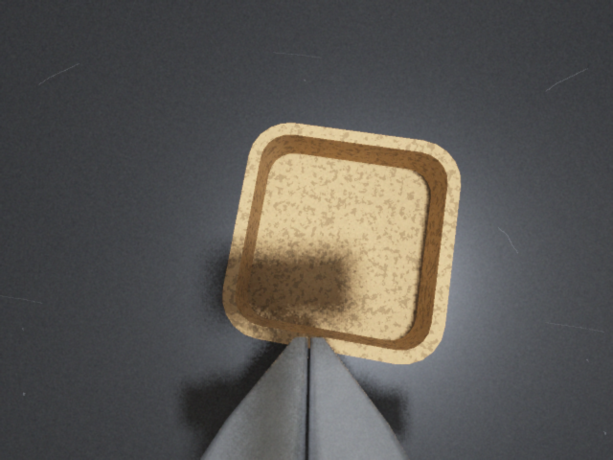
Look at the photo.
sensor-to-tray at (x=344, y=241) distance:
17.1 cm
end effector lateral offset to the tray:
1.6 cm right
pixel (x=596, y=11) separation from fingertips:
22.6 cm
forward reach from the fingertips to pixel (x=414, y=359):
1.4 cm
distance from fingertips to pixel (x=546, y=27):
20.4 cm
